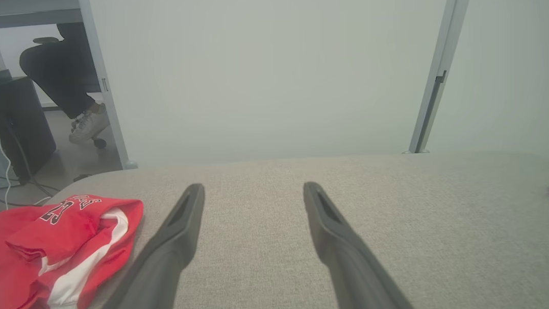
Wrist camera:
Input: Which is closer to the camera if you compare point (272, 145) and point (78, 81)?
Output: point (272, 145)
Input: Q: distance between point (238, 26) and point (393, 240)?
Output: roughly 637 millimeters
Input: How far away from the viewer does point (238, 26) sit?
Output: roughly 689 millimeters
